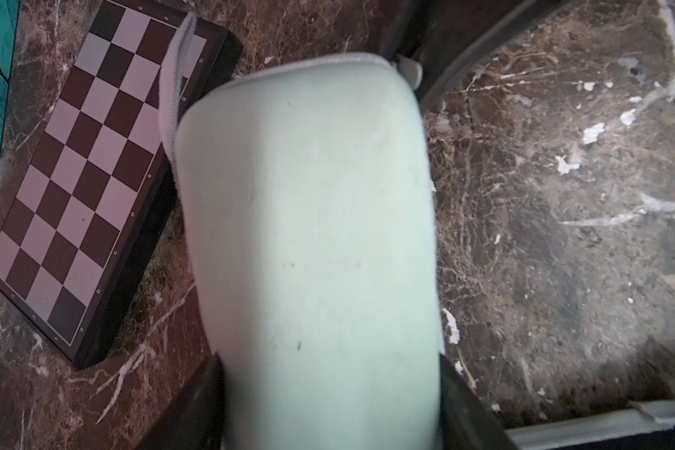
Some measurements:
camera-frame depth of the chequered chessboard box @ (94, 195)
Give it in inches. approx. 11.2 in
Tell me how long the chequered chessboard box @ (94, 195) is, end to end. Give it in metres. approx. 0.281 m
